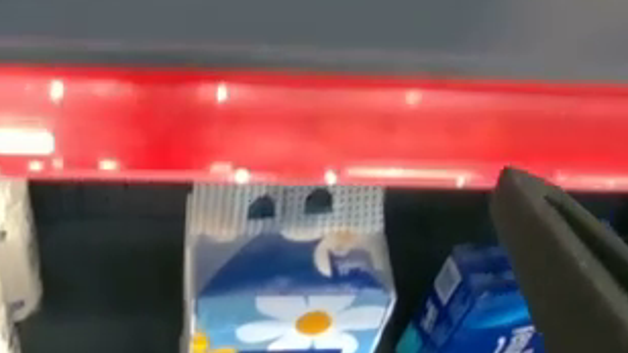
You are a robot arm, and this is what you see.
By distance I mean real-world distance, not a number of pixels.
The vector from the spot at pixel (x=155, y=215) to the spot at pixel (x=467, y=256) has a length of 334 mm.
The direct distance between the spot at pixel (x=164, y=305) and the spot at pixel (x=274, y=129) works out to 445 mm.
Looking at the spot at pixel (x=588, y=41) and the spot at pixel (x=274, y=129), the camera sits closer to the spot at pixel (x=274, y=129).
